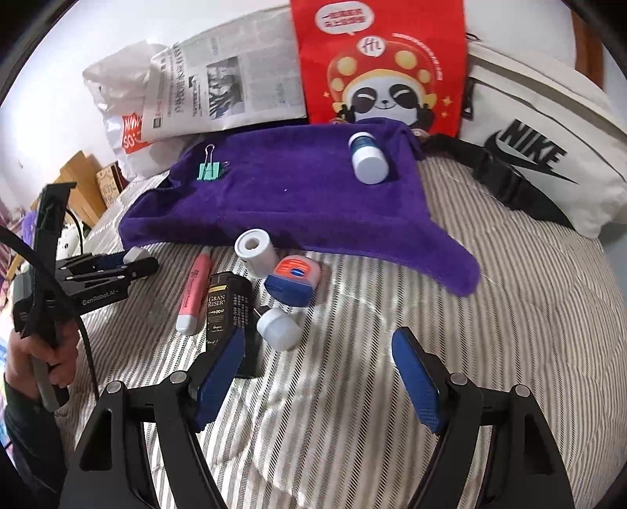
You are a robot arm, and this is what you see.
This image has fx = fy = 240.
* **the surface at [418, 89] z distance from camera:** 237 mm
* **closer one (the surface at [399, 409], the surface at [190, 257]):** The surface at [399, 409]
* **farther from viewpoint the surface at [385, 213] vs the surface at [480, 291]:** The surface at [385, 213]
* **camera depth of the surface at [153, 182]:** 372 mm
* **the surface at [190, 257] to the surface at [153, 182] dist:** 289 mm
